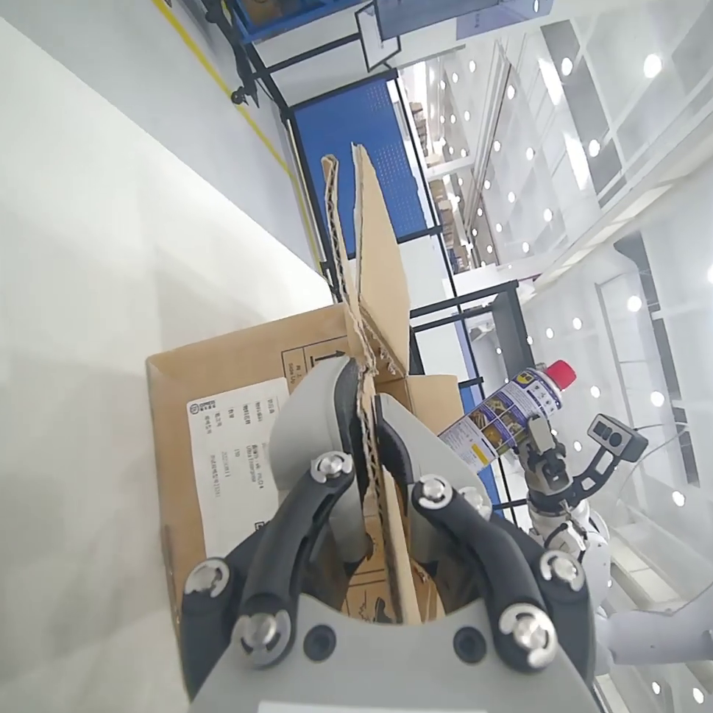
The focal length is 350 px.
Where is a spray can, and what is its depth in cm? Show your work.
Location: (494, 427)
Endpoints: (496, 391), (527, 430)
Apparent size = sqrt((527 - 496)^2 + (430 - 391)^2) = 50 px
Real size: about 5.7 cm
Depth = focal length * real size / apparent size = 350 * 5.7 / 50 = 39.9 cm
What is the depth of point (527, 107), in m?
5.040
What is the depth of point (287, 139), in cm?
313.5
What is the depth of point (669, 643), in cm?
54.4
